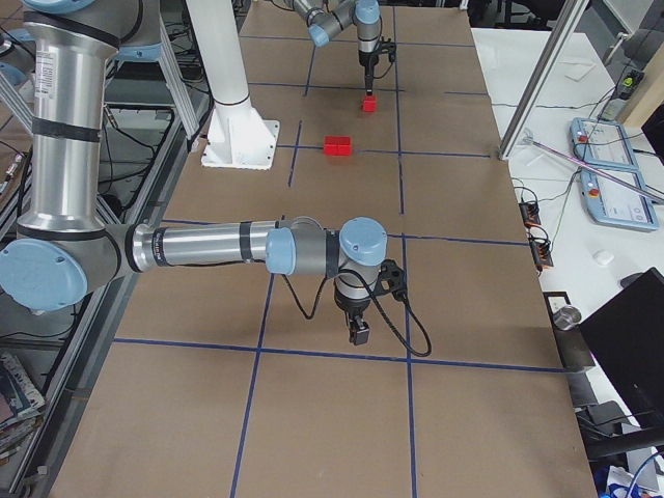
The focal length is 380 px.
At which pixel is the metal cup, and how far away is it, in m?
(566, 316), 1.089 m
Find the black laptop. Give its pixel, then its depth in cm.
(627, 336), 85.6 cm
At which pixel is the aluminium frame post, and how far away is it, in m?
(570, 17), 1.018 m
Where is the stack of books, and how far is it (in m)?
(22, 408), 1.519 m
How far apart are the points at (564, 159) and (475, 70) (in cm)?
58.1
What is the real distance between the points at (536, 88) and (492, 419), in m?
0.979
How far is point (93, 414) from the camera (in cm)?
93.2
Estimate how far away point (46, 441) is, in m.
1.640
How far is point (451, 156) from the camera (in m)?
1.454
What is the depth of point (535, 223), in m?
1.375
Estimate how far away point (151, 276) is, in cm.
115.1
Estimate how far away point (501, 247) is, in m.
1.214
